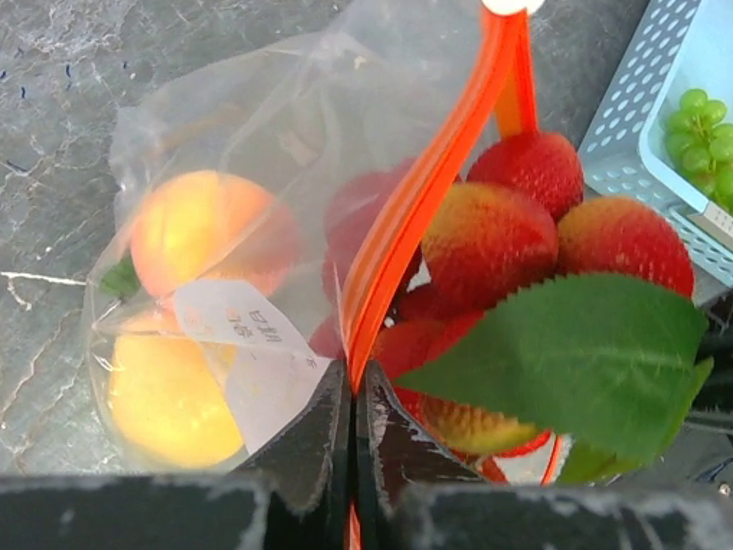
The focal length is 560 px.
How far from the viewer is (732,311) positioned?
14.8 centimetres

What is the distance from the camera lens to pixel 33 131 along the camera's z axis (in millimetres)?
321

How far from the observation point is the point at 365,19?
377 mm

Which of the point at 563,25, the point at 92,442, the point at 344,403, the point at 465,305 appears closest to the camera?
the point at 344,403

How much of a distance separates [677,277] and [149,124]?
300 millimetres

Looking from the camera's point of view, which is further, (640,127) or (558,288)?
(640,127)

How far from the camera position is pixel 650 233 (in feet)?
0.487

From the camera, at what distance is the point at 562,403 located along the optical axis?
4.25 inches

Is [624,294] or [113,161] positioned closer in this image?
[624,294]

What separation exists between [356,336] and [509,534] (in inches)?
3.89

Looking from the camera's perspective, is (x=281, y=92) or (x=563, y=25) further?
(x=563, y=25)

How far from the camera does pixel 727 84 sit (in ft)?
1.522

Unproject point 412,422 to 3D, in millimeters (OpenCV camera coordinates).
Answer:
(8, 26, 99)

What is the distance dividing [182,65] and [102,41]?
46 millimetres

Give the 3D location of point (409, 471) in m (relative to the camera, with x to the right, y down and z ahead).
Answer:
(0.006, 0.027, 0.077)

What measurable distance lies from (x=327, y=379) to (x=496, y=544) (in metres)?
0.096

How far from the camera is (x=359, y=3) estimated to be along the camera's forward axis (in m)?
0.378

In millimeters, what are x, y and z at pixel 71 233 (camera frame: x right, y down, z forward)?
(-172, -24, 325)

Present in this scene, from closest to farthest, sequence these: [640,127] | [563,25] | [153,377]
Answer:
[153,377], [640,127], [563,25]

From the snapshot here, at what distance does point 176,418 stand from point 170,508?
268 mm

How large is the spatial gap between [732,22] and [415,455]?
0.538 m

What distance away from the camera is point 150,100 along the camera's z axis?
0.339 m

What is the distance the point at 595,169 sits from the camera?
39.3cm
